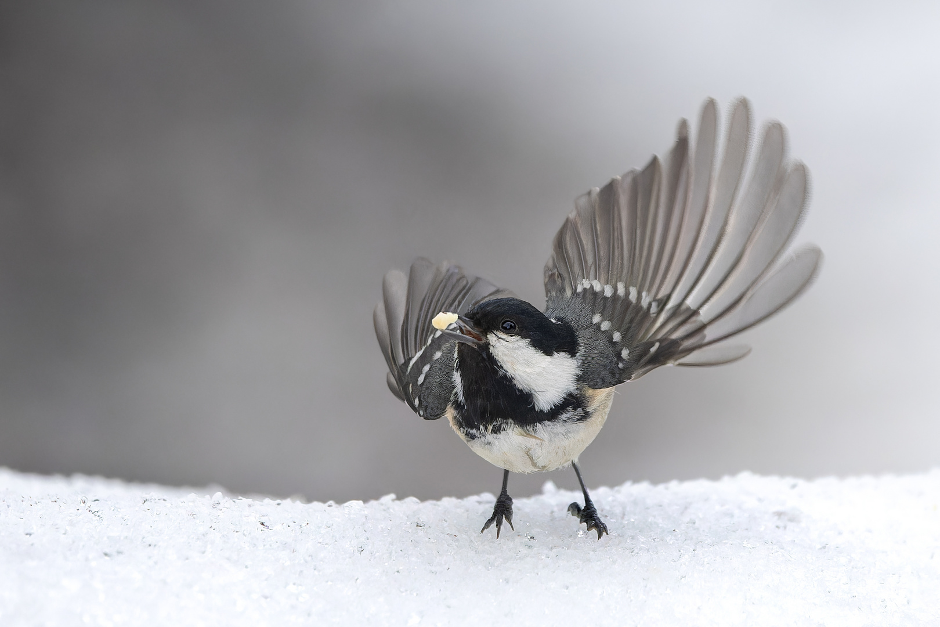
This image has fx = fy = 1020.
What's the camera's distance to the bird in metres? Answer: around 0.269 m
